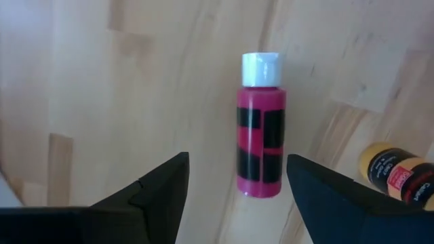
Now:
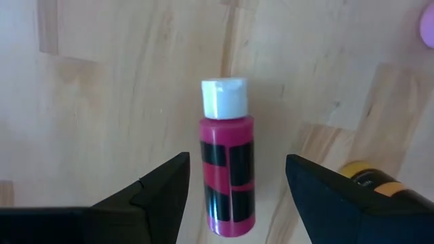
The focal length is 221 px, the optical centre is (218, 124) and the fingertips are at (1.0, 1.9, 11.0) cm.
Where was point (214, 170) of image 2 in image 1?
[248, 132]
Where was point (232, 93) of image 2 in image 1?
[269, 64]
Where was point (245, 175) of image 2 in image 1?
[276, 141]
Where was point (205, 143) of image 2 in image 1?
[241, 108]
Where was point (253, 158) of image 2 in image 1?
[283, 125]
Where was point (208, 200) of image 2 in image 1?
[239, 160]
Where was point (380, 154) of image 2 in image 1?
[405, 138]
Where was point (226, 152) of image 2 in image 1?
[261, 115]
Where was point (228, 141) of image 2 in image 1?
[263, 106]
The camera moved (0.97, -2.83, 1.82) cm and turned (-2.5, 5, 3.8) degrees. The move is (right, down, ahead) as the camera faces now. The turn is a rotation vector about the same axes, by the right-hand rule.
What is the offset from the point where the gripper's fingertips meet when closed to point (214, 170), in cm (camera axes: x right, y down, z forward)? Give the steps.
In image 1: (248, 132)
Lens distortion: small
Corrected for the turn = (248, 132) rotated by (2.5, -5, -3.8) degrees = (229, 121)
Shift in y = 121 - 170 = -49 px
Pixels from centre = 121 - 124 = -3 px
Depth = (focal length * move down - pixels from centre * move ahead) / shift = (221 * (-2.83) - (-3) * 1.82) / (-49) = (-625.43 - (-5.46)) / (-49) = -619.97 / (-49) = 12.7 cm
Right of the camera = (x - centre x) * depth / focal length = (214 - 218) * 12.7 / 221 = -0.2 cm
Down from the camera = (y - centre y) * depth / focal length = (170 - 124) * 12.7 / 221 = 2.6 cm
Offset = (right, down, depth) - fingertips = (-0.2, 2.6, 12.7) - (1.0, 1.9, 11.0) = (-1.2, 0.7, 1.7) cm
Between the fingers? maybe
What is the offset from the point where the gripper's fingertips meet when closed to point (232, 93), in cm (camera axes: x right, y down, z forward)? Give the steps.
In image 1: (269, 64)
Lens distortion: small
Corrected for the turn = (269, 64) rotated by (2.5, -5, -3.8) degrees = (245, 52)
Shift in y = 52 - 93 = -41 px
Pixels from centre = 52 - 124 = -72 px
Depth = (focal length * move down - pixels from centre * move ahead) / shift = (221 * (-2.83) - (-72) * 1.82) / (-41) = (-625.43 - (-131.04)) / (-41) = -494.39 / (-41) = 12.1 cm
Right of the camera = (x - centre x) * depth / focal length = (232 - 218) * 12.1 / 221 = 0.8 cm
Down from the camera = (y - centre y) * depth / focal length = (93 - 124) * 12.1 / 221 = -1.7 cm
Offset = (right, down, depth) - fingertips = (0.8, -1.7, 12.1) - (1.0, 1.9, 11.0) = (-0.2, -3.6, 1.1) cm
Between the fingers? no
